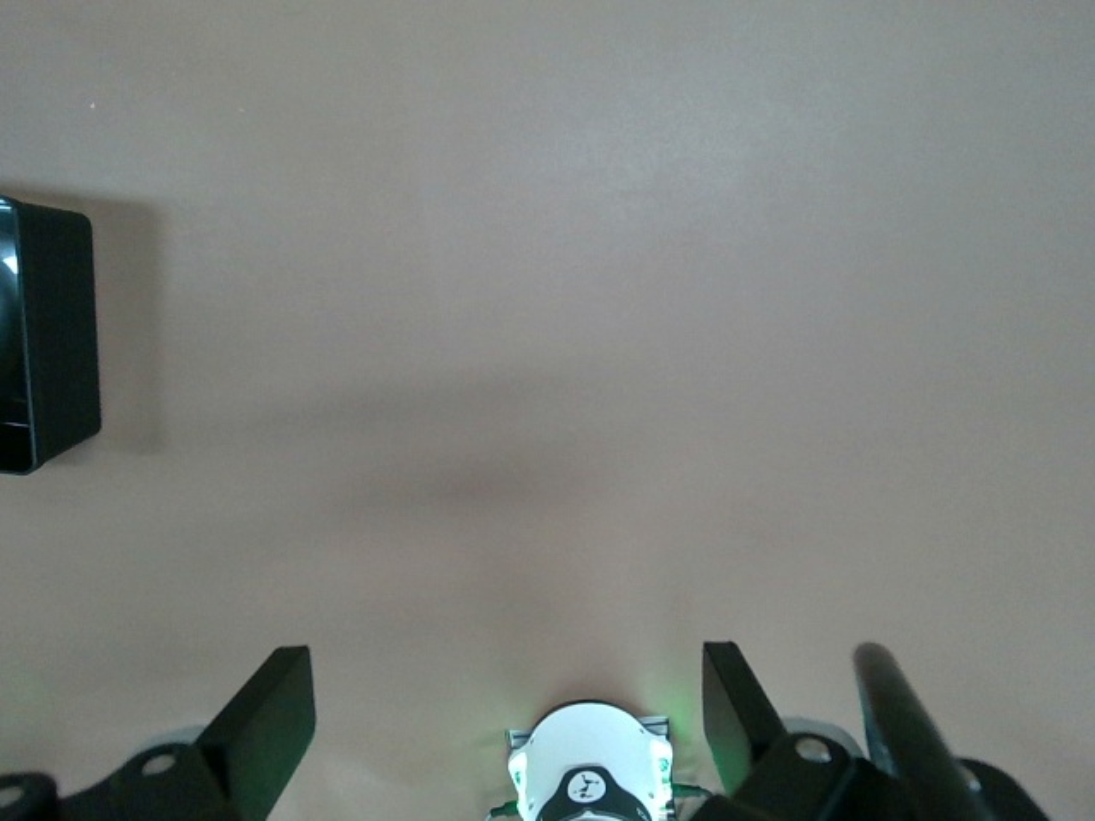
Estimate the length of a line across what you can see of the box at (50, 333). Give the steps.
Physical size ≈ 22.5 cm
Endpoints: (50, 207), (50, 459)
Size in pixels = 459 - 207 = 252 px
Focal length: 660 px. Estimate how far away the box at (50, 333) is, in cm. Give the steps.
Depth = focal length * physical size / size in pixels = 660 * 22.5 / 252 = 58.9 cm
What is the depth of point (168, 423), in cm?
68.7
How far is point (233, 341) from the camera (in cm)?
66.3
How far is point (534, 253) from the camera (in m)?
0.634
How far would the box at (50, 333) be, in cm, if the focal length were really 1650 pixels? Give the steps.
Depth = focal length * physical size / size in pixels = 1650 * 22.5 / 252 = 147.3 cm
